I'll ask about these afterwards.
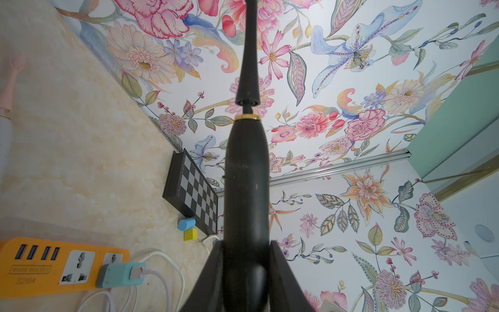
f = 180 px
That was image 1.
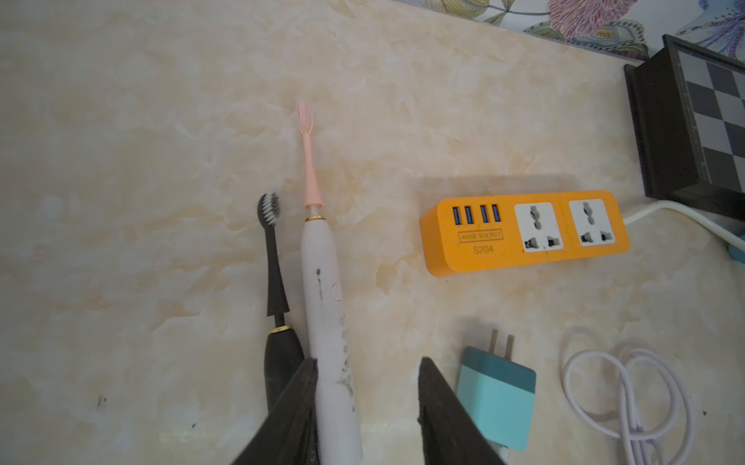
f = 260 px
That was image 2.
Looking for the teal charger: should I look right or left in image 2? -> Right.
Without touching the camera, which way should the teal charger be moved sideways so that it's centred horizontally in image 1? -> Right.
